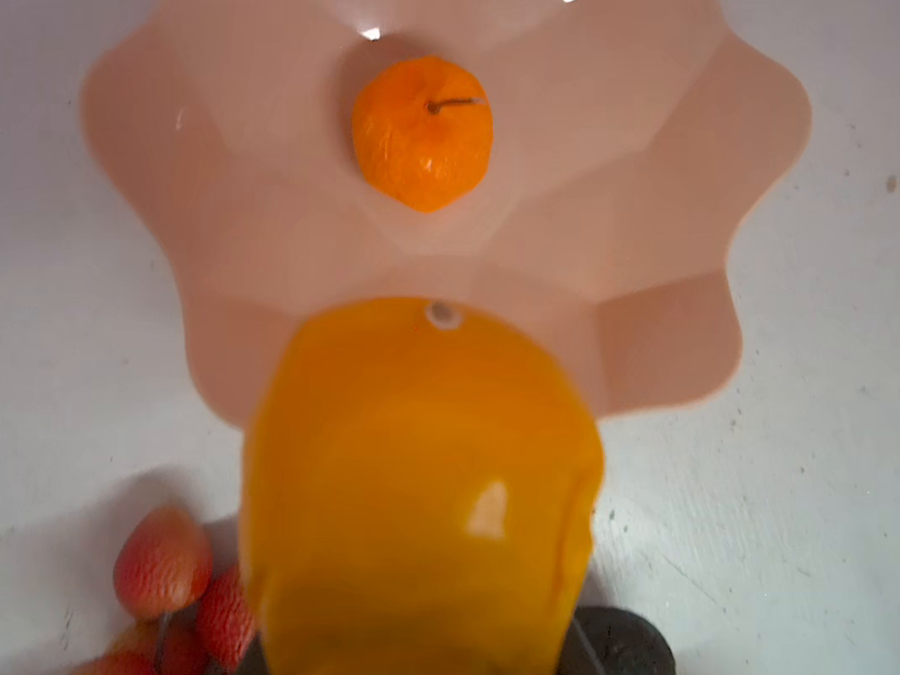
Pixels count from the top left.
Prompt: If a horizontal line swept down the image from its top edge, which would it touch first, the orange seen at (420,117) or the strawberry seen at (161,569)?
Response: The orange.

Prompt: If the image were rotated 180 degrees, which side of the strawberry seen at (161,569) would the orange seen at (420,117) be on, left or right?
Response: Left.

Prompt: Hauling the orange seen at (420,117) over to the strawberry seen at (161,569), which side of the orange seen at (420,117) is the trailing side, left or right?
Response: Right.

